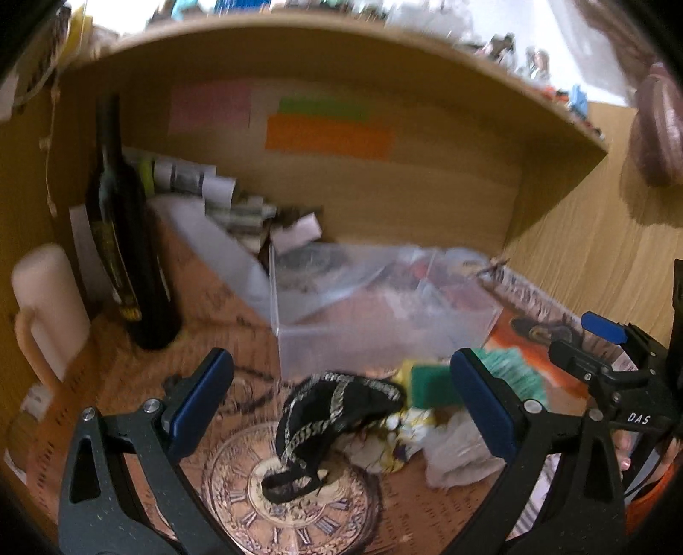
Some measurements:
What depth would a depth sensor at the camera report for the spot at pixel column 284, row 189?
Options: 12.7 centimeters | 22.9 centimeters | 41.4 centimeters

41.4 centimeters

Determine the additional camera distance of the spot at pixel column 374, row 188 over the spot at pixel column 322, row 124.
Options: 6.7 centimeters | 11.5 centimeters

6.7 centimeters

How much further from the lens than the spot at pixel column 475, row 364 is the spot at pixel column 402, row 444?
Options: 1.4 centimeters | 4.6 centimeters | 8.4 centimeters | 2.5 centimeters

8.4 centimeters

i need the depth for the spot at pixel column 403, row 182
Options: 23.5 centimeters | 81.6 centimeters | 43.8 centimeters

43.8 centimeters

